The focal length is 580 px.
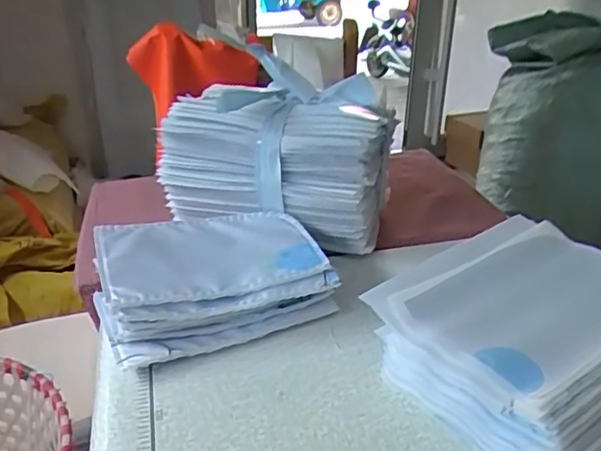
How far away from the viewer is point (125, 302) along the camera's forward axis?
492 mm

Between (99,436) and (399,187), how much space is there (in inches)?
20.76

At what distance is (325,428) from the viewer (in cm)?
44.5

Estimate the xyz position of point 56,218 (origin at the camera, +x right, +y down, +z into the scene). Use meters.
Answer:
(-0.753, -0.023, 1.767)

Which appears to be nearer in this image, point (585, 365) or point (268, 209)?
point (585, 365)

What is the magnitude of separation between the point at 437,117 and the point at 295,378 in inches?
99.90

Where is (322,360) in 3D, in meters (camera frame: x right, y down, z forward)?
(0.019, 0.119, 0.519)

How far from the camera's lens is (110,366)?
49.0cm

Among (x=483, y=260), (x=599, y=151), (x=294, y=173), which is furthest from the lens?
(x=599, y=151)

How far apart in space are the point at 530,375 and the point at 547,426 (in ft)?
0.135

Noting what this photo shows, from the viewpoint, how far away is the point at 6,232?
161.4cm

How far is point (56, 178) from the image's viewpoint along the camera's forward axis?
1.768m

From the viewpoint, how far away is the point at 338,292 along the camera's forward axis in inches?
22.61

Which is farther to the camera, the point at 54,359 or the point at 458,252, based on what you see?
the point at 54,359

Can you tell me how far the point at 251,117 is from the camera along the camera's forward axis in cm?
61.4

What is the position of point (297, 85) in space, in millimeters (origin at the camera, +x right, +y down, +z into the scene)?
(-4, -156, 655)

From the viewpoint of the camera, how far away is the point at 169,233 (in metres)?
0.595

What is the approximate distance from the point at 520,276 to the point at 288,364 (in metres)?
0.215

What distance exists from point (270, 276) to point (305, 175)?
123mm

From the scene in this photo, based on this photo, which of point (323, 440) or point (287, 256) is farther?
point (287, 256)

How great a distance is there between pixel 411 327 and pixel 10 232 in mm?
1472

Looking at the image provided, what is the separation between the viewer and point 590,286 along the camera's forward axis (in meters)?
0.511

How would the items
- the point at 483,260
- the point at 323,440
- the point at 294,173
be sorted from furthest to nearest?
1. the point at 294,173
2. the point at 483,260
3. the point at 323,440
